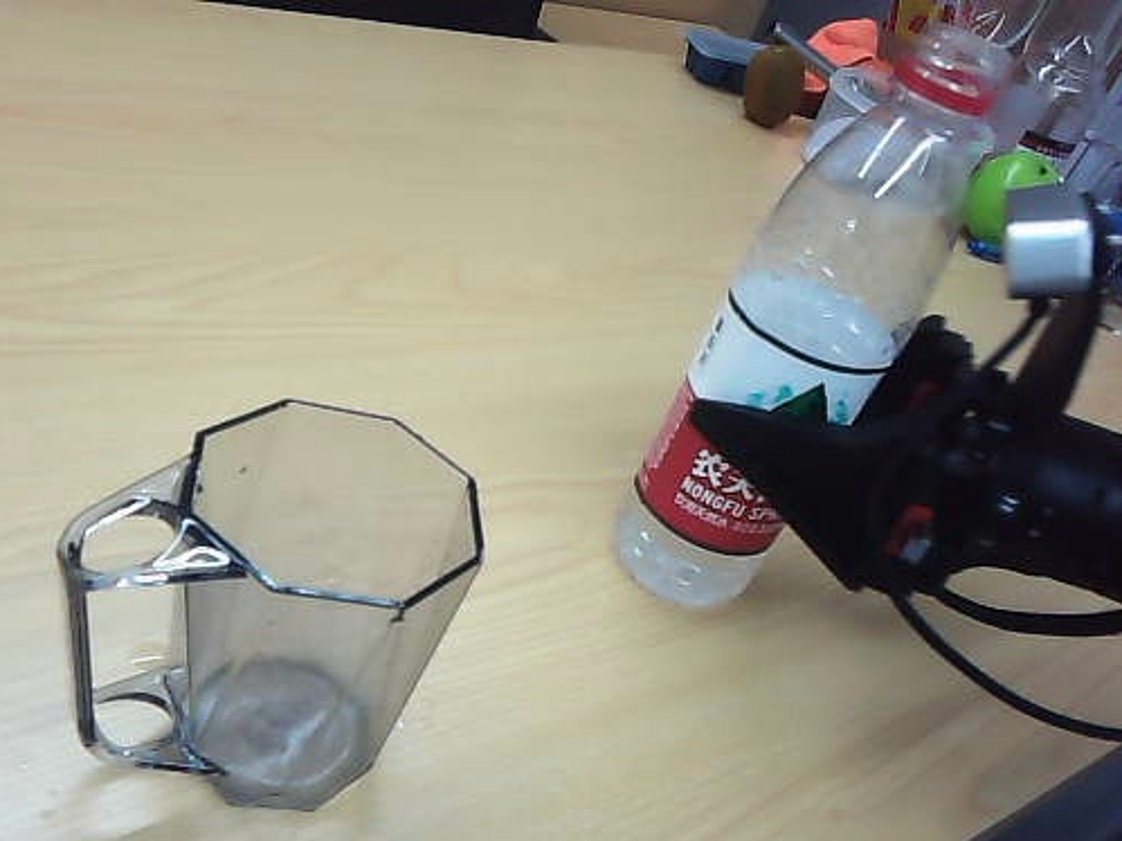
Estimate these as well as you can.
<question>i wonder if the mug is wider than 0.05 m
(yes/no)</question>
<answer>Yes.</answer>
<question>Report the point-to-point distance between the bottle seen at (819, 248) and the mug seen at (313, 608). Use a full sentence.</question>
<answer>The vector from the bottle to the mug has a length of 0.218 m.</answer>
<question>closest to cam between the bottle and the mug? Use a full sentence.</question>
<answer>Comparing the bottle with the mug, the nearer to the camera is the mug.</answer>
